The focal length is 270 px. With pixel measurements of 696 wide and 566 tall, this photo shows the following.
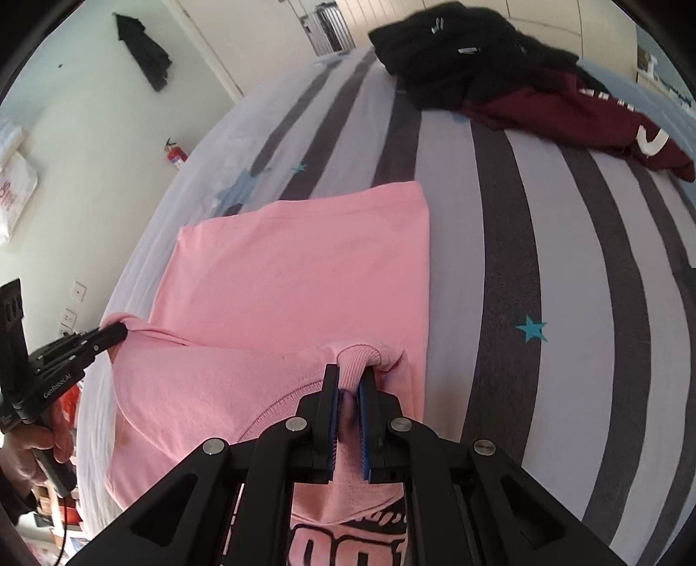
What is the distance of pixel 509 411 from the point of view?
0.127 metres

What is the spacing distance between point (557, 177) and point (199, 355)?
1.157 ft

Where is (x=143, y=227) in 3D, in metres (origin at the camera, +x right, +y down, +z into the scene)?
(-1.353, -0.487, 1.347)

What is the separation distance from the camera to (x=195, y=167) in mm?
434

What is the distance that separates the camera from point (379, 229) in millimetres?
193

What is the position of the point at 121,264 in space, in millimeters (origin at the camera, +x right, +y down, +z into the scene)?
(-1424, -233, 1233)

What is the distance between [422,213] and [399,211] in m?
0.018

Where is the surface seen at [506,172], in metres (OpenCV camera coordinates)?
(0.143, -0.117, 0.194)

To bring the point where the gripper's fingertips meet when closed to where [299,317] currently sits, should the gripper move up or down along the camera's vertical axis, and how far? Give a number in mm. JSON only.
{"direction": "up", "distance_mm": 26}

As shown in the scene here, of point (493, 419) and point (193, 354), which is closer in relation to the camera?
point (493, 419)

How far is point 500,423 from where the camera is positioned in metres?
0.126

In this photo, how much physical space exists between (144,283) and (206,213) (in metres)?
0.143

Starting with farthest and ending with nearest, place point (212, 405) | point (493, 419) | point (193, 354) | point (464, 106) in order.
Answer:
1. point (464, 106)
2. point (193, 354)
3. point (212, 405)
4. point (493, 419)

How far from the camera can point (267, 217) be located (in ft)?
0.788

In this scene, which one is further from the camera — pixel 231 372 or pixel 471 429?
pixel 231 372

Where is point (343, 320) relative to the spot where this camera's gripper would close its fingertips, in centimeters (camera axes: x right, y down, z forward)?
(-0.4, -2.5, 4.4)

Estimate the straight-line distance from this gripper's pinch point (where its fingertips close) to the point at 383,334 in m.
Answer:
0.042

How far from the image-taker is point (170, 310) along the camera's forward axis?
0.809 feet

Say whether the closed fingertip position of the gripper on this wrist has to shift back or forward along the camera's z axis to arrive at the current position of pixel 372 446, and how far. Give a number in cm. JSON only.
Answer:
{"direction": "back", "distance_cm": 5.7}

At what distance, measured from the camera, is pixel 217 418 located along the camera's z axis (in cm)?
15.6

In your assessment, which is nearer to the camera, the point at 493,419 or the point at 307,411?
the point at 307,411

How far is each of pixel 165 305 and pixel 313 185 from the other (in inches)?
8.34

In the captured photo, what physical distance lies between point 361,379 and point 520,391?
99mm

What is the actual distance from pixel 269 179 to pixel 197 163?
0.973 feet

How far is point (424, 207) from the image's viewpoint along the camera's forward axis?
0.196m

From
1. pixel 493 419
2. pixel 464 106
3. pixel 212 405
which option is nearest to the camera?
pixel 493 419

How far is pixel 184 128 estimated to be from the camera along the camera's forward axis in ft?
4.669
